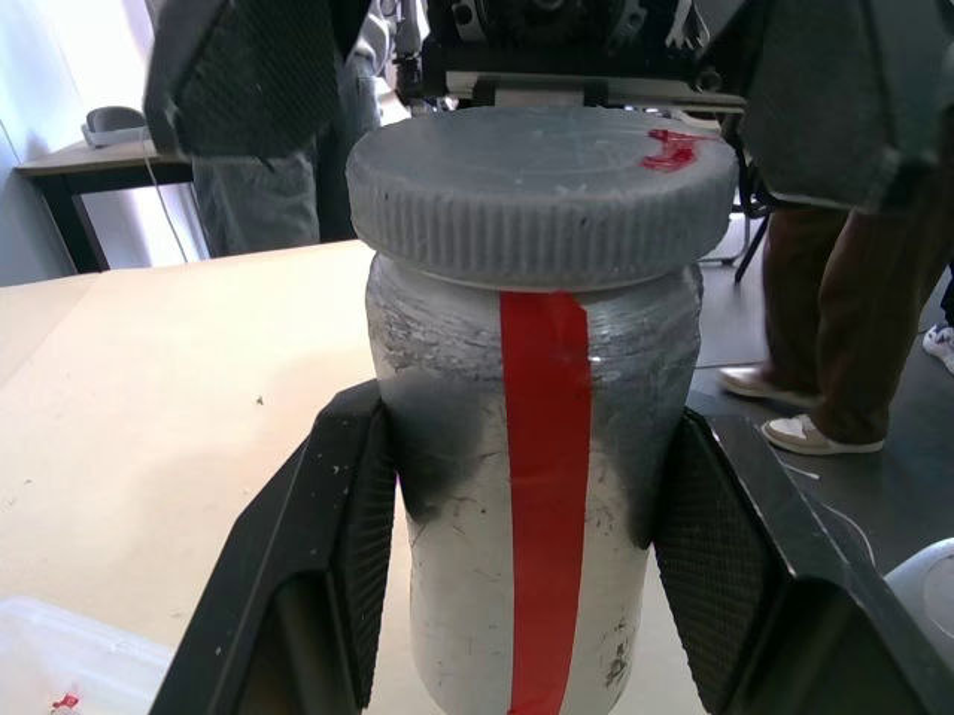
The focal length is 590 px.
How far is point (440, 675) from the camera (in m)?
0.10
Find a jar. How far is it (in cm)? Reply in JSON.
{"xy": [538, 237], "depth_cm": 5.8}
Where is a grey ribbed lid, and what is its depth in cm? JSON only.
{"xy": [558, 197], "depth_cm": 5.7}
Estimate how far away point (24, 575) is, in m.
0.26
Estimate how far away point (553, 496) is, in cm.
7.3
